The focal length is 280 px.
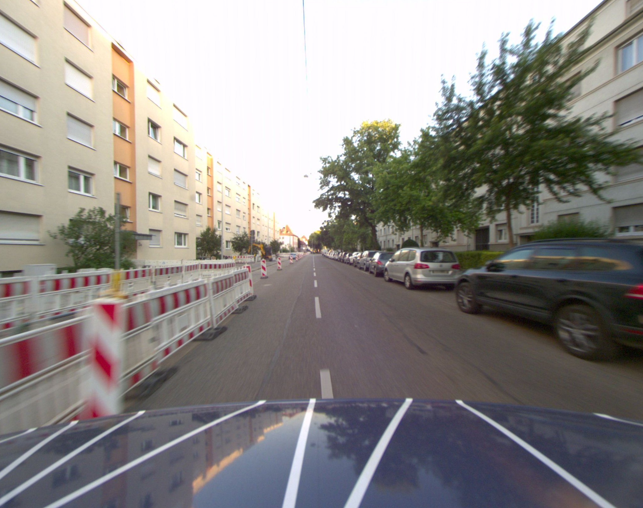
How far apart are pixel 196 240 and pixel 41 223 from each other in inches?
593

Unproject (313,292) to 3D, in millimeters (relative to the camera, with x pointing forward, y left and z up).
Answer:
(11647, 367, -1577)

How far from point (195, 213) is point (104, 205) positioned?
1129cm

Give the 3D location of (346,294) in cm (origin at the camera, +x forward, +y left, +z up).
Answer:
(1070, -91, -154)

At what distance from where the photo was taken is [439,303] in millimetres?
9015

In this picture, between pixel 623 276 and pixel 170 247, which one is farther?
pixel 170 247

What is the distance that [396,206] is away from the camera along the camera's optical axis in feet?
77.0

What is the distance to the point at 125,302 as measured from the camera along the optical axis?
28.0ft

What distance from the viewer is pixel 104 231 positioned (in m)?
13.7

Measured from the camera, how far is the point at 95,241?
13.0 metres

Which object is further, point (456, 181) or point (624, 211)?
point (624, 211)

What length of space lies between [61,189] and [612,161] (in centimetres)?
2484

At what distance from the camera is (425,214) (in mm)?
20222

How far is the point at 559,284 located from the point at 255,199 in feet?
193

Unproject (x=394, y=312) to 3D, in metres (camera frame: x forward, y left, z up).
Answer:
(7.59, -1.91, -1.54)

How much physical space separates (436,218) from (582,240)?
945cm

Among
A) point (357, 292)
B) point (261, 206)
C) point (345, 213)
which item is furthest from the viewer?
point (261, 206)

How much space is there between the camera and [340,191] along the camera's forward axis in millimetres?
40138

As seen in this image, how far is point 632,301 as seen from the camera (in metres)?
3.52

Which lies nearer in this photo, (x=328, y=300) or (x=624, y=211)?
(x=328, y=300)

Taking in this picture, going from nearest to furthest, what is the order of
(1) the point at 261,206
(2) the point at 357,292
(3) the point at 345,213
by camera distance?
(2) the point at 357,292, (3) the point at 345,213, (1) the point at 261,206

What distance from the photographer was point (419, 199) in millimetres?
21075

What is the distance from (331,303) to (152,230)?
18295 millimetres
